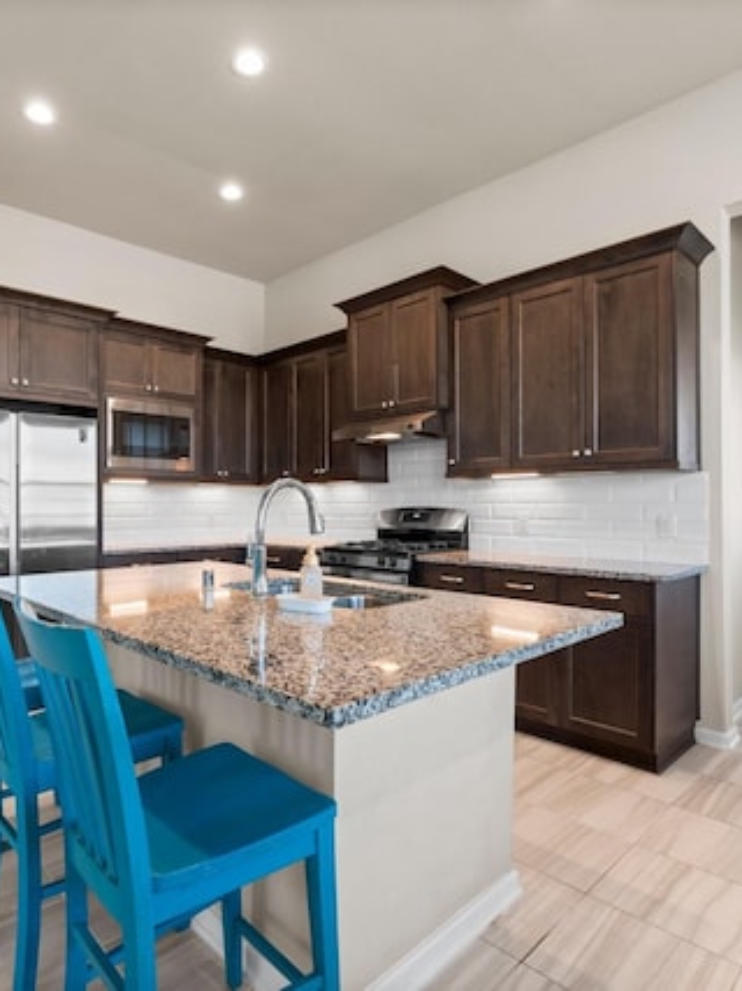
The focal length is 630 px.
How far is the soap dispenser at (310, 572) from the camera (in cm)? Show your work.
Edge pixels: (311, 545), (311, 598)
True span ≈ 15.5 cm
Span in the image = 598 − 545 = 53 px
Depth = focal length × true span / span in the image = 630 × 15.5 / 53 = 184.2 cm
